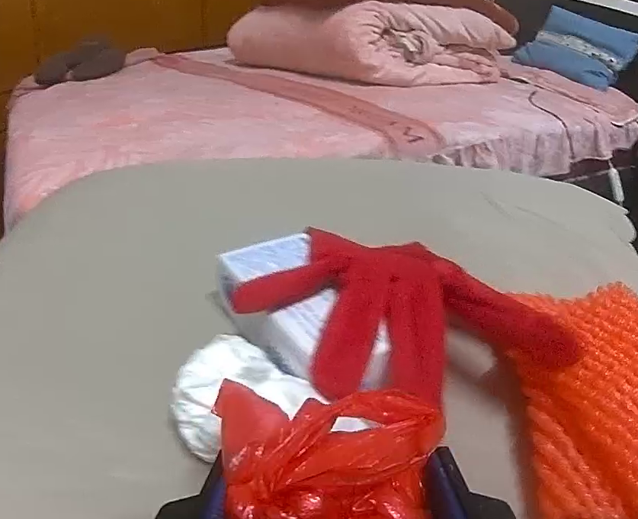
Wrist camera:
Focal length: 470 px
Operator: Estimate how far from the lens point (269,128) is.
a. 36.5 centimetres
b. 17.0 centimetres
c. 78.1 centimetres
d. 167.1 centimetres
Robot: c
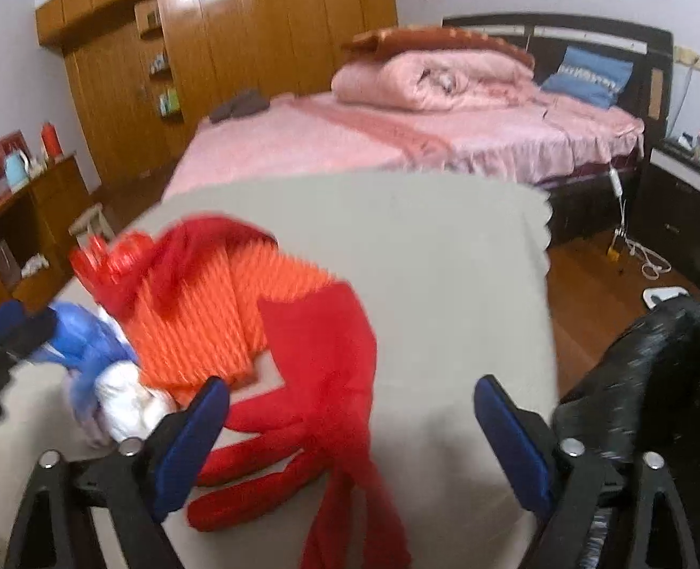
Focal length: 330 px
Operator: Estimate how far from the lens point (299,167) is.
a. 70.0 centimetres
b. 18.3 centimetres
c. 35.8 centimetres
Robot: a
